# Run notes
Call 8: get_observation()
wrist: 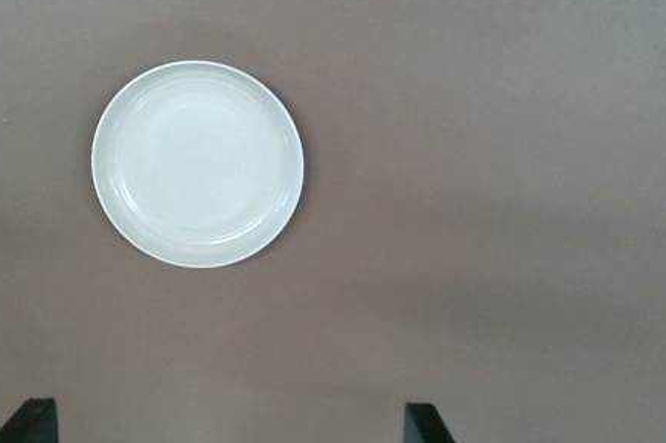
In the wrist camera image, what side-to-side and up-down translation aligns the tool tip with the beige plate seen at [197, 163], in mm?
Left 61 mm, then up 49 mm
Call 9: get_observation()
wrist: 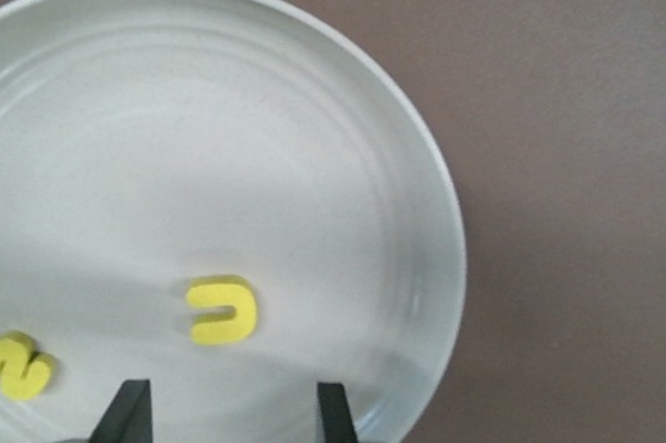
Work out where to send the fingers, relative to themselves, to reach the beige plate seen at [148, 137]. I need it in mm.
Left 31 mm, then up 77 mm, then forward 45 mm
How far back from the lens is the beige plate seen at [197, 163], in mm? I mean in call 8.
574 mm
